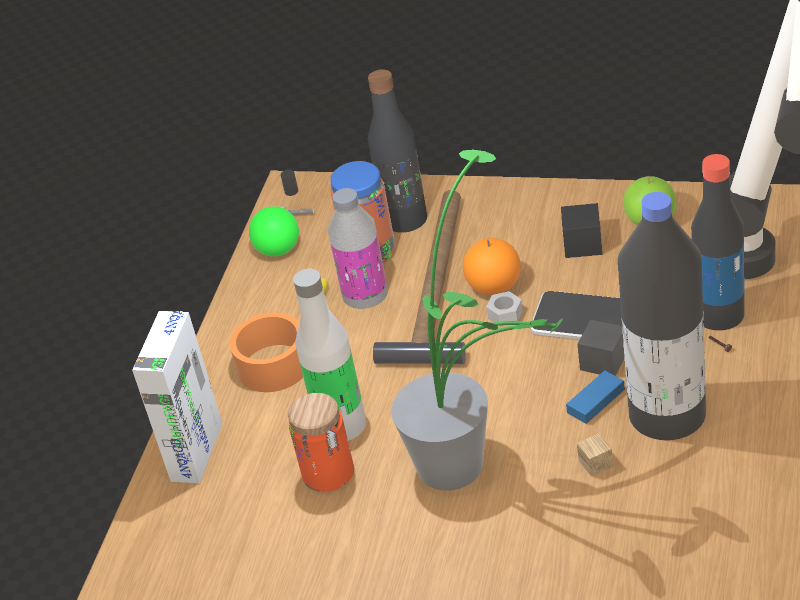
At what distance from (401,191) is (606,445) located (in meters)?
0.503

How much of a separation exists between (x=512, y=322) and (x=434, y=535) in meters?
0.273

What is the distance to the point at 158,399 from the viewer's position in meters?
1.849

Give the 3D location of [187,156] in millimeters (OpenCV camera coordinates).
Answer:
(-470, -317, 3689)

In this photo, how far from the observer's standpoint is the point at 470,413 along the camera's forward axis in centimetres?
182.3

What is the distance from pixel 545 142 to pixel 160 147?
86.5 cm

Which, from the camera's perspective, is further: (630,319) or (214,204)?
(214,204)

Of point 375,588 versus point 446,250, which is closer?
point 375,588

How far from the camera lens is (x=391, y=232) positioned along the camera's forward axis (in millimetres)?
2174

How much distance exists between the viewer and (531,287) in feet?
6.922

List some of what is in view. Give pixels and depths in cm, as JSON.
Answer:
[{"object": "ball", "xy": [273, 231], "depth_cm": 218.3}]

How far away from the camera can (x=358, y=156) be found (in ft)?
11.803

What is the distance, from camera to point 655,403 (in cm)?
184.8

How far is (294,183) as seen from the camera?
7.595 feet

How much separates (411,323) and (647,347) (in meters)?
0.390

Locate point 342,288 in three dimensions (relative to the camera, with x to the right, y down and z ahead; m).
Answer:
(-0.073, -0.015, 2.119)

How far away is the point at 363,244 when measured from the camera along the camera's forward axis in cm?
206.0

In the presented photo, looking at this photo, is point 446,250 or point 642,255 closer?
point 642,255
